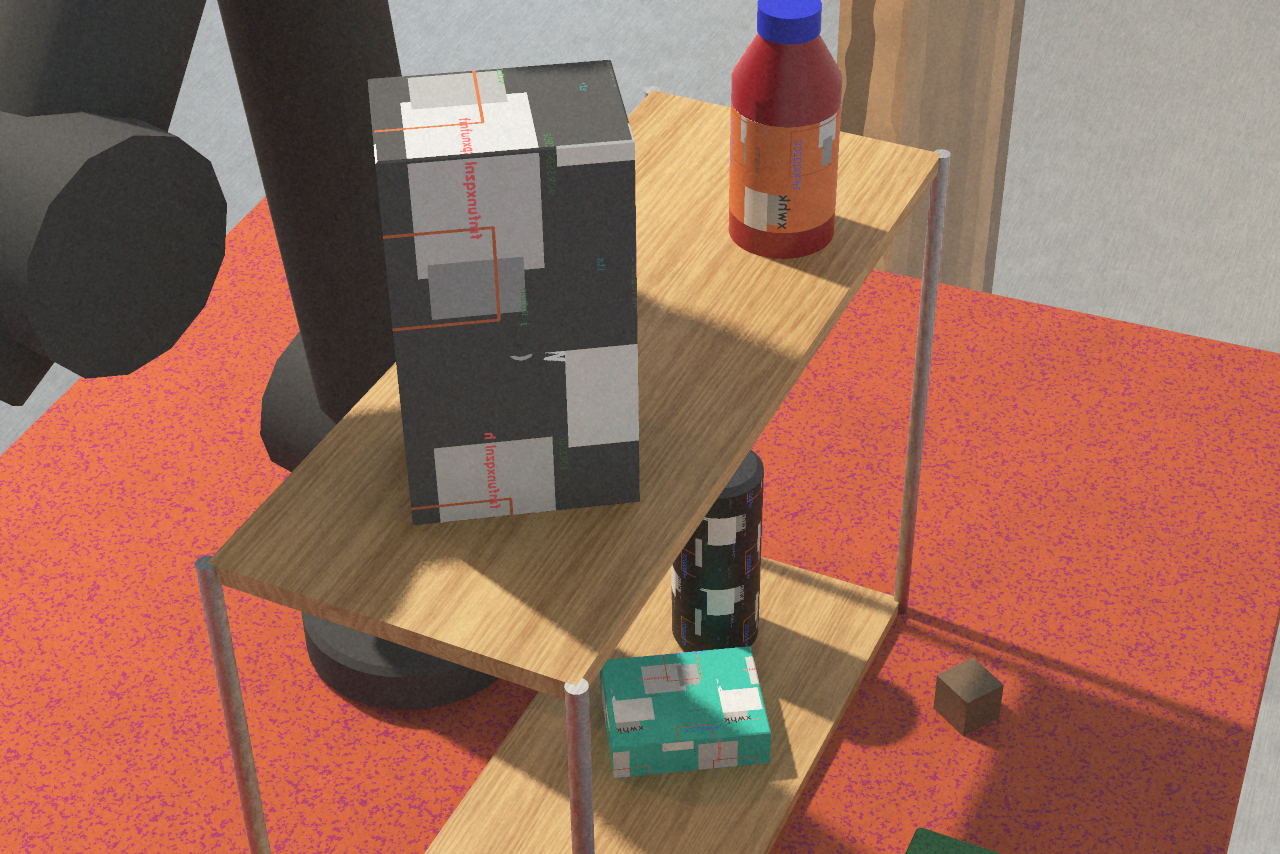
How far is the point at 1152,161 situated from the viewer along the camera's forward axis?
3.378m

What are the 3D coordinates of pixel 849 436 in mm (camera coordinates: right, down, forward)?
(146, 7, 1431)

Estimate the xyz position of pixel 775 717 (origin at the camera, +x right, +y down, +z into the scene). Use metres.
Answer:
(0.079, 0.170, 1.207)

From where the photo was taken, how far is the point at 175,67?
0.847 meters

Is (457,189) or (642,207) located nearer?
(457,189)

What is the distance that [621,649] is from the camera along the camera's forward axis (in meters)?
1.253

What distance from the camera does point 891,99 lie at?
6.275 ft

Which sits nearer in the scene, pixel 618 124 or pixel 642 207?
pixel 618 124

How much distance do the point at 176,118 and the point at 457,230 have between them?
9.461ft

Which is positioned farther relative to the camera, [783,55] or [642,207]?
[642,207]

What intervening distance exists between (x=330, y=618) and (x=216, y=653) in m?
0.070

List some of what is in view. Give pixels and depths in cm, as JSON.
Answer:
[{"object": "box", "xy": [511, 286], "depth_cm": 79.0}, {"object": "bottle", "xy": [784, 134], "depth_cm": 96.8}]

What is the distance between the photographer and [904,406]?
1457mm

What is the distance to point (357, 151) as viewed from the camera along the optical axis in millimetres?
1005

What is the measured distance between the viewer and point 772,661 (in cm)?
124.3

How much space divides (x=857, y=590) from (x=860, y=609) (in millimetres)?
17

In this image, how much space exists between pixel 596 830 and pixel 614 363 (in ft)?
1.333

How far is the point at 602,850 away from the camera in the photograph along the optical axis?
3.705ft
